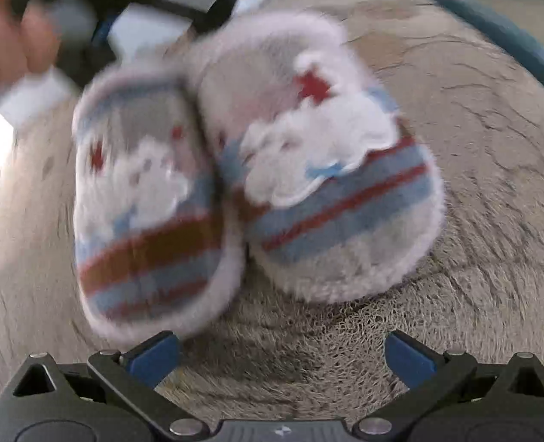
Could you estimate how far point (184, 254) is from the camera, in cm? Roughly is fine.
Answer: 15 cm
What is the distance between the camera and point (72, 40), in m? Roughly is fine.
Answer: 0.14 m
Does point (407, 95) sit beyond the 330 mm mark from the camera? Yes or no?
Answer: no
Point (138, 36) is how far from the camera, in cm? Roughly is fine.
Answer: 38 cm
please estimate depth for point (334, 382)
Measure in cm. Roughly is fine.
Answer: 14 cm
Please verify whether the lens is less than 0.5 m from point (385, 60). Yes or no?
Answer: yes
